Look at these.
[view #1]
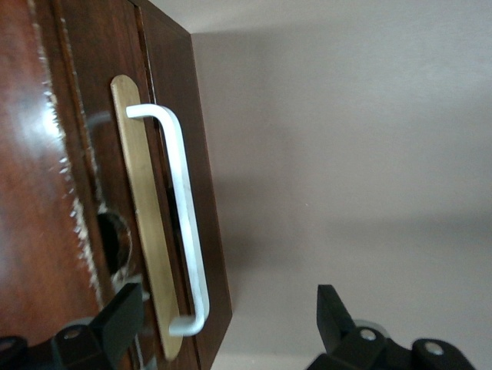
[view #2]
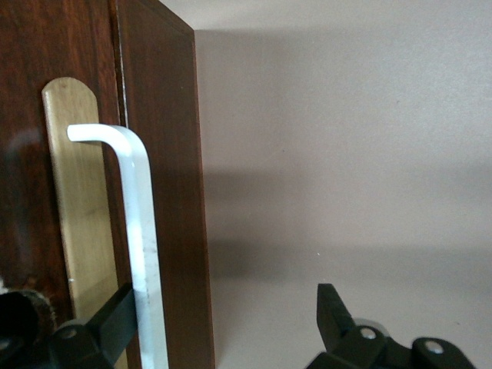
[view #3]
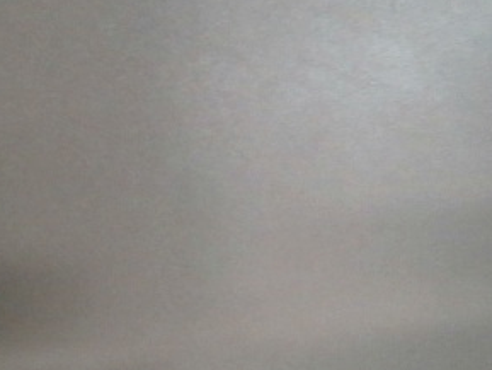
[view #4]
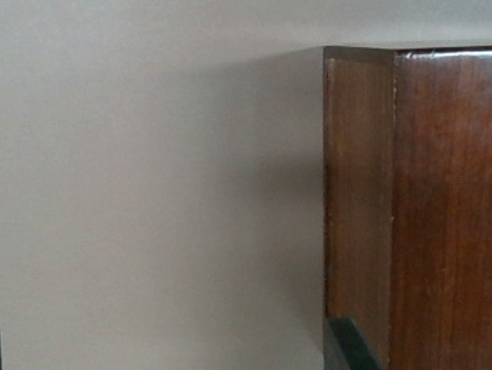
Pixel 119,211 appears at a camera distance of 23 inches.
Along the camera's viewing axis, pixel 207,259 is 24 inches out.
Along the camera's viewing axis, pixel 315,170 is 24 inches out.
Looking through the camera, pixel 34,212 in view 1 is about 6 inches away.
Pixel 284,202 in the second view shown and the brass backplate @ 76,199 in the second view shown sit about 7 inches from each other.
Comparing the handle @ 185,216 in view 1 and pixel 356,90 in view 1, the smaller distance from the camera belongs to the handle @ 185,216 in view 1.
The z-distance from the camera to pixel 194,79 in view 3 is 12 inches.
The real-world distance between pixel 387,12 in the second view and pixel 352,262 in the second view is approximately 8 inches.
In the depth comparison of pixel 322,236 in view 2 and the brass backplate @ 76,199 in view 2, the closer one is the brass backplate @ 76,199 in view 2.
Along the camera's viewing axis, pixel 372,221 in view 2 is 10 inches out.
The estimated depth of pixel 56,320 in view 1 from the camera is 7 inches.
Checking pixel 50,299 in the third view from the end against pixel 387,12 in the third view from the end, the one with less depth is pixel 50,299 in the third view from the end.
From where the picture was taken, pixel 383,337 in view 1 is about 4 inches away.
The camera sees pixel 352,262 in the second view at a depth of 10 inches.
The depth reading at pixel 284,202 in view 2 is 11 inches.
